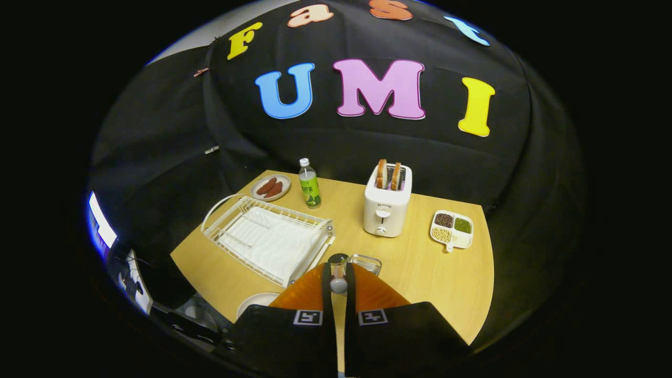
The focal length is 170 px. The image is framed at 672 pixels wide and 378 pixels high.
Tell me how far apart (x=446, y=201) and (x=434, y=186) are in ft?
0.462

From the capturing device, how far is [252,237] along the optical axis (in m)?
0.509

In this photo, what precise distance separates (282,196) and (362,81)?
622mm

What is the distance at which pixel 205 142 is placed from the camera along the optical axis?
0.777 m

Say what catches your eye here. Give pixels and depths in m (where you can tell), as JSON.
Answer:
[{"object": "small wire basket", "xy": [366, 261]}, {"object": "green bottle", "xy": [309, 184], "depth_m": 0.556}, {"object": "white plate", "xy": [255, 300], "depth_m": 0.307}, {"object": "spoon", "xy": [338, 281]}, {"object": "table", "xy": [430, 262], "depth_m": 0.389}, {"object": "white dish rack", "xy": [268, 236], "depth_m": 0.512}]

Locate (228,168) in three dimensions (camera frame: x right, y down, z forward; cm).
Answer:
(-75.8, -21.0, 97.0)

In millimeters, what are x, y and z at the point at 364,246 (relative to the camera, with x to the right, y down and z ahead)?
(69, 166, 470)

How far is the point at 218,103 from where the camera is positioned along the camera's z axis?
712 mm

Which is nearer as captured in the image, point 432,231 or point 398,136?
point 432,231

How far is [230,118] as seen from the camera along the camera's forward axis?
78.5 cm

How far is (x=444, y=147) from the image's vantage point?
1.869 feet

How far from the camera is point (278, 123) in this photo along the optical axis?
73.0 centimetres

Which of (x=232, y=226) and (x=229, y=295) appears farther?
(x=232, y=226)

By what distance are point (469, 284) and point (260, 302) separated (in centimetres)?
53.6

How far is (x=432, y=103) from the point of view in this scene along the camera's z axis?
468mm

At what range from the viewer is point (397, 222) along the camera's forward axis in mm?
438

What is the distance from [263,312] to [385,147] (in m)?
0.704

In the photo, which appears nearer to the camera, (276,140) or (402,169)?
(402,169)
